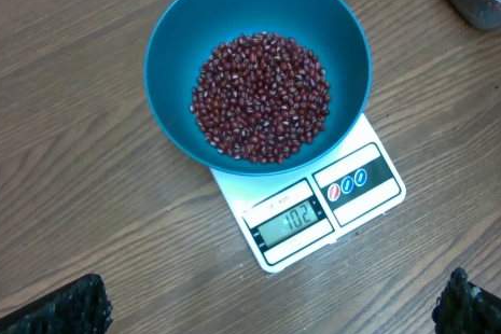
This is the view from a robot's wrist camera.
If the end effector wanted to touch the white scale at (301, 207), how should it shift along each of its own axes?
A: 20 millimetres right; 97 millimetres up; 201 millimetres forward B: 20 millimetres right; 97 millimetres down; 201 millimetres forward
B
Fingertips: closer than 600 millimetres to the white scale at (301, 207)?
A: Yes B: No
A
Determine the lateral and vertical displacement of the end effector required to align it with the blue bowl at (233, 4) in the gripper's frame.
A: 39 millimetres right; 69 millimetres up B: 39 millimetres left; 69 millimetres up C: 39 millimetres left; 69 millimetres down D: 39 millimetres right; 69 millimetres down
B
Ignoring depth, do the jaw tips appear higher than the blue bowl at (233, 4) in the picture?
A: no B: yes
A
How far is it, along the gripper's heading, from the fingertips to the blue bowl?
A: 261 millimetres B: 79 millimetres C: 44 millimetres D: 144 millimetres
A
